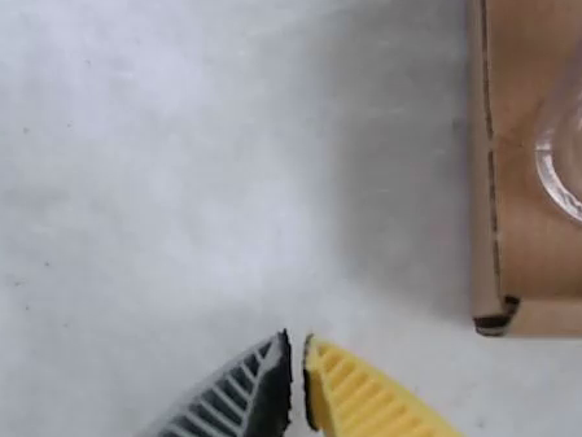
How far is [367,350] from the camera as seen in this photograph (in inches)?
6.40

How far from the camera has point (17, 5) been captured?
0.605 feet

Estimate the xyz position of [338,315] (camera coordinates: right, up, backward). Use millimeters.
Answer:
(14, -27, -164)

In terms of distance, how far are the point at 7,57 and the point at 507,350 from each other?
0.169 meters

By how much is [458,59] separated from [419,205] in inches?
1.71

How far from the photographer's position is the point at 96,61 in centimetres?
18.0

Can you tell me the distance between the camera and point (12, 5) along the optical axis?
0.606ft

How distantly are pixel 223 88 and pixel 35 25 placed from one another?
61 millimetres

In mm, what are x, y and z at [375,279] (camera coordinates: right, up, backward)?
(24, -17, -164)

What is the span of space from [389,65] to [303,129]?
0.031 metres

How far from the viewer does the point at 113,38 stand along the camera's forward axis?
0.591 ft

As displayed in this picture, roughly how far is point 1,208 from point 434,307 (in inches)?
5.10

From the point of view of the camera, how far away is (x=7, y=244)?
177mm

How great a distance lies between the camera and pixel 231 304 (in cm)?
16.8

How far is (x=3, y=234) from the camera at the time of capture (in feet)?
0.583

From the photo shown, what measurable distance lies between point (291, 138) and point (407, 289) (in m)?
0.055

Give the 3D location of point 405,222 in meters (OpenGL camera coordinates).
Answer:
(0.032, -0.001, -0.165)

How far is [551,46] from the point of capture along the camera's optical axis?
0.158 m
